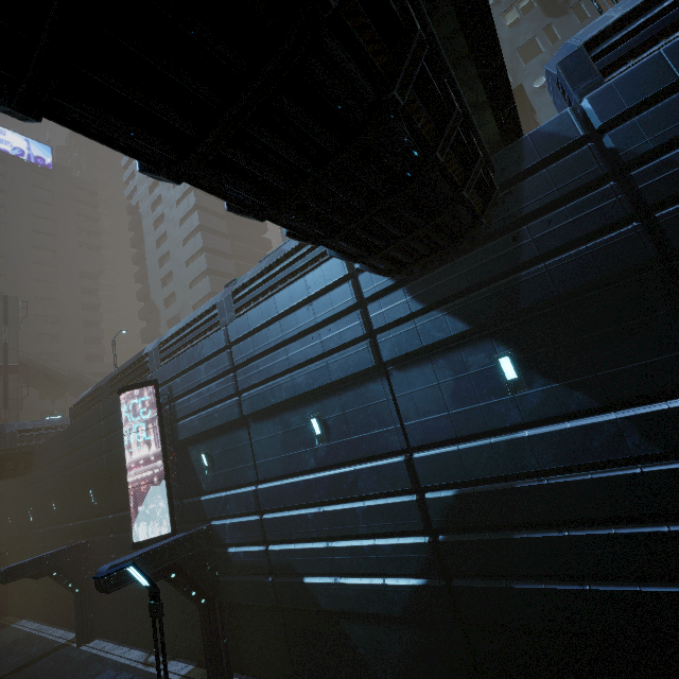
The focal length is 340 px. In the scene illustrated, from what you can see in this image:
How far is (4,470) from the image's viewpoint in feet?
81.6

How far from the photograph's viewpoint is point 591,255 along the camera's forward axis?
6559mm

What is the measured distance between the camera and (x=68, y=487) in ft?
72.8

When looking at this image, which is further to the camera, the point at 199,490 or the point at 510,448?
the point at 199,490

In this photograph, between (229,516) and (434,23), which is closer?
(434,23)

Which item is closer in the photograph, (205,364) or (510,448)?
(510,448)

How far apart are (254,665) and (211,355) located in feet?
35.3

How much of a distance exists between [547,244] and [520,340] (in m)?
2.04

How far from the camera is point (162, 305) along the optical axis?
4453 cm

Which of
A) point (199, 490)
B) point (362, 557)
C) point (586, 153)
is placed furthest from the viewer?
point (199, 490)

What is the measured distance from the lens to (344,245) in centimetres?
666

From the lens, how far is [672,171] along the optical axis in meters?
5.96

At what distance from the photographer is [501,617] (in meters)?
7.05

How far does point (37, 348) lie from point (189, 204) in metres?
32.0

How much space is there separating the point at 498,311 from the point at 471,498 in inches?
164

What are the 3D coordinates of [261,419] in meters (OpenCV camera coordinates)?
(-2.75, 2.82, 11.95)

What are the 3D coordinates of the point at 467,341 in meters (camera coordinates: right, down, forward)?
(3.02, 0.04, 8.02)

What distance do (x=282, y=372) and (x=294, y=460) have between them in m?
2.85

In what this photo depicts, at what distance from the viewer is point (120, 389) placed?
15.1 metres

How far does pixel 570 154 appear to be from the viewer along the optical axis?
6.93 m

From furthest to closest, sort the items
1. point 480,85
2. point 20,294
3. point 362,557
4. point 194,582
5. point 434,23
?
point 20,294, point 194,582, point 362,557, point 480,85, point 434,23

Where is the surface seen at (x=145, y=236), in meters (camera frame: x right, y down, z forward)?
(-27.75, -14.82, 48.66)

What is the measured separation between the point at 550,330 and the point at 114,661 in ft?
72.1
